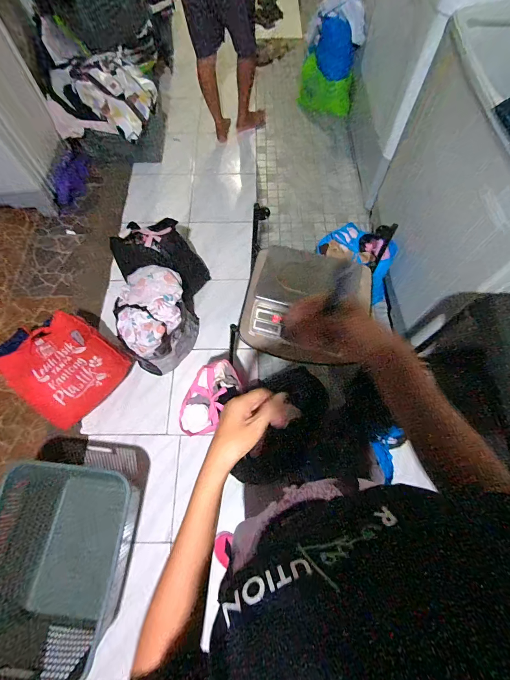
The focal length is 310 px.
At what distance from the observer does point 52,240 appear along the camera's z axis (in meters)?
1.703

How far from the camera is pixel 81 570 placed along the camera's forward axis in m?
1.227

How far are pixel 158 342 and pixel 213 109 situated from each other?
5.662ft

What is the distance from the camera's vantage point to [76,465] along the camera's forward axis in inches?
51.77

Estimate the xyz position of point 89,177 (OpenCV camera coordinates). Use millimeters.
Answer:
(-950, -934, 1789)

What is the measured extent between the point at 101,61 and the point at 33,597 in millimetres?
2458

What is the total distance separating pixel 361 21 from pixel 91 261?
221.6 centimetres

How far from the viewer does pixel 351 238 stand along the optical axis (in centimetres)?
138.5

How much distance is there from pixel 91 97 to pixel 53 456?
180.9 cm

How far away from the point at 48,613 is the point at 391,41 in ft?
9.013

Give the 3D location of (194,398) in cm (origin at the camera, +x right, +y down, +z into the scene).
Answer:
(-21.5, 21.0, 111.2)

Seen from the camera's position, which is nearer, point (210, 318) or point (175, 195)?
point (210, 318)

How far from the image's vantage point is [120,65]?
1.643m

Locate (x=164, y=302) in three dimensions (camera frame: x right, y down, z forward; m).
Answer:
(-0.332, -0.138, 1.145)

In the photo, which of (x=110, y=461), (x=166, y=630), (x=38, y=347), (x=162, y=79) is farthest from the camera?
(x=162, y=79)

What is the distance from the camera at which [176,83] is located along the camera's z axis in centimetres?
225.0

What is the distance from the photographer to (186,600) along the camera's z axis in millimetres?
333

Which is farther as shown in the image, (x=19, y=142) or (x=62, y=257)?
(x=62, y=257)

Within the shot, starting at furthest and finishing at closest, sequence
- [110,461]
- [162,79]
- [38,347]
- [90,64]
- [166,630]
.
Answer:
[162,79] > [90,64] > [110,461] > [38,347] > [166,630]

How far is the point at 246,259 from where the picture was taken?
155.9cm

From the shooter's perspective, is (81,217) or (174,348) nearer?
(174,348)

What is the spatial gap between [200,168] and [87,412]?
61.90 inches

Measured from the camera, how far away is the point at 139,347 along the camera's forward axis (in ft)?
3.682
